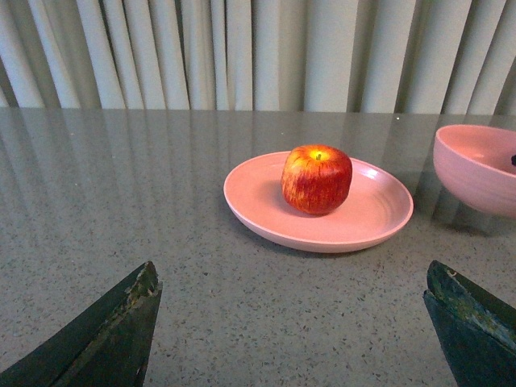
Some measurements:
How far is the apple beyond where the jaws currently end, along the gripper axis (mm)? Number only.
Answer: 189
Report the distance the bowl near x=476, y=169 lies ahead of the fingertips along the gripper's heading. Measure in mm. Number only.
Answer: 171
Sideways distance, fingertips to the bowl (mm)?
Answer: right by 178
